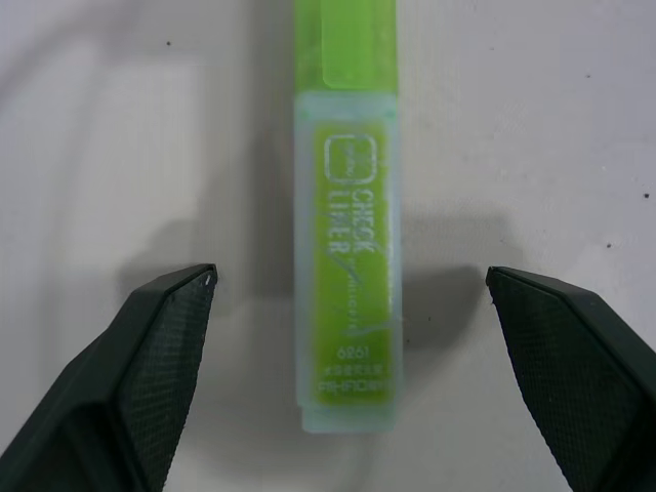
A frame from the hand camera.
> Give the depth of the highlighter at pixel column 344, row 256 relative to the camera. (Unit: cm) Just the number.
8.1
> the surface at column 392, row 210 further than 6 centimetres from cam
Yes
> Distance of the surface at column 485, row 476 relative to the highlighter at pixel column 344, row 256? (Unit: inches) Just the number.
2.7
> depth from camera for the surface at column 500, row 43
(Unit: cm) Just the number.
10.6
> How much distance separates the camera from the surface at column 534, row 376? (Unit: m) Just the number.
0.081
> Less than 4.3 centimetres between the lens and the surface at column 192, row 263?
No
